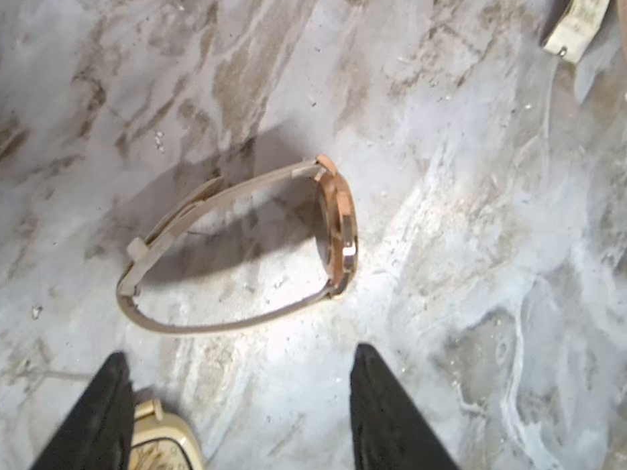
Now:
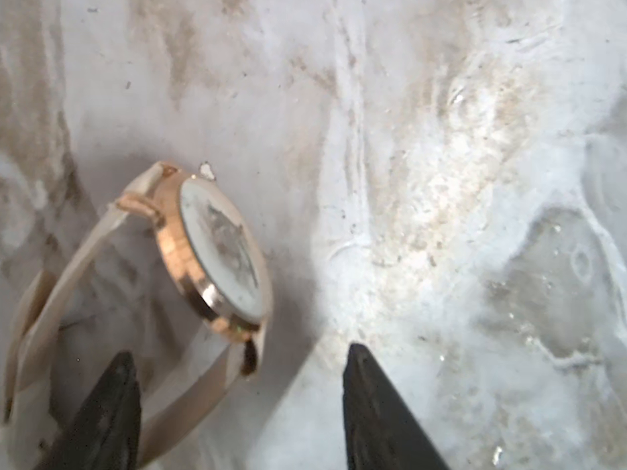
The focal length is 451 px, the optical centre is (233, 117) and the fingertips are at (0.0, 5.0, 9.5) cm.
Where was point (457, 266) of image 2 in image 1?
[437, 316]
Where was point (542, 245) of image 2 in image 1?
[487, 328]
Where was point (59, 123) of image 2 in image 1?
[262, 103]
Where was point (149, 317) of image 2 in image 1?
[249, 254]
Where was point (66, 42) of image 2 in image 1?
[292, 58]
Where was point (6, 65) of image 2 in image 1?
[250, 50]
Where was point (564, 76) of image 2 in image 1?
[541, 236]
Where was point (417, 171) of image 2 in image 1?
[443, 247]
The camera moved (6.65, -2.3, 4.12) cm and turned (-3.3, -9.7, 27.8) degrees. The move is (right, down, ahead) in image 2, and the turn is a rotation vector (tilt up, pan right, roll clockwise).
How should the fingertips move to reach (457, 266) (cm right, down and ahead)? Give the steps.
Match in image 1: (437, 316)
Lens distortion: small
Corrected for the turn = (437, 316) rotated by (3.3, 9.7, -27.8) degrees = (604, 160)
Disparity in x = 604 - 457 = 147 px
Pixels from centre = 604 - 233 = 371 px
Depth = (focal length * move right - pixels from centre * move ahead) / disparity = (451 * 6.65 - 371 * 4.12) / 147 = (2999.15 - 1528.52) / 147 = 1470.63 / 147 = 10.0 cm
Right of the camera ~ 5.0 cm
Down from the camera ~ 3.1 cm
From the fingertips = (right, down, depth) - fingertips = (5.0, 3.1, 10.0) - (0.0, 5.0, 9.5) = (5.0, -1.9, 0.5) cm
Would the fingertips close on that exact spot? maybe
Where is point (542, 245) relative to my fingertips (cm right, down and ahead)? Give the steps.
Match in image 1: (487, 328)
Lens distortion: small, but non-square pixels can throw off triangulation
Depth by eye ~ 10.7 cm
Right of the camera ~ 7.4 cm
Down from the camera ~ 2.8 cm
From the fingertips = (right, down, depth) - fingertips = (7.4, 2.8, 10.7) - (0.0, 5.0, 9.5) = (7.4, -2.2, 1.2) cm
Would the fingertips close on that exact spot? no
